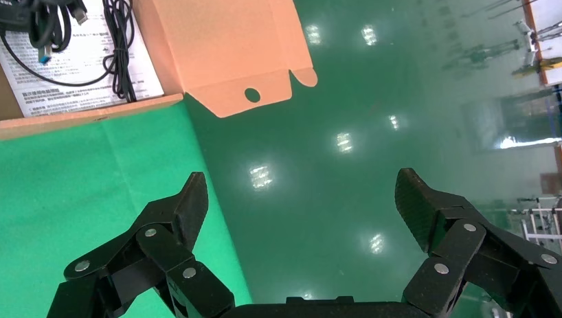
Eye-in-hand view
[request] What's the depth of the box lid near (223, 42) in this frame?
A) 0.77 metres B) 0.21 metres C) 0.40 metres
[reply] C
[request] Depth reading at pixel (84, 268)?
A) 0.18 metres B) 0.04 metres C) 0.38 metres D) 0.09 metres
[reply] D
[request] how much further back is pixel (377, 250) compared to pixel (440, 301)
A) 0.34 metres B) 0.63 metres
[reply] B
[request] Which is closest to the camera between pixel (458, 222) and pixel (550, 294)?
A) pixel (458, 222) B) pixel (550, 294)
[reply] B
[request] How far apart, point to point, are pixel (371, 312) and the box lid near (223, 42)?
A) 0.39 metres B) 0.85 metres
[reply] A
